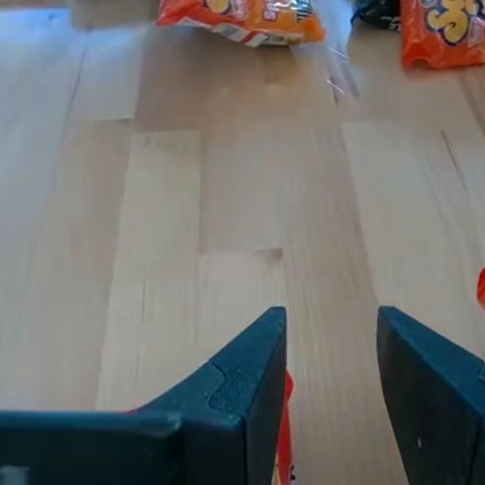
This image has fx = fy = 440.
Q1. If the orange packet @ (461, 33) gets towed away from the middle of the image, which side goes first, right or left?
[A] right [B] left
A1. A

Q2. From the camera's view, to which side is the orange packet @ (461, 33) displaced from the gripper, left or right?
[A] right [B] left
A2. A

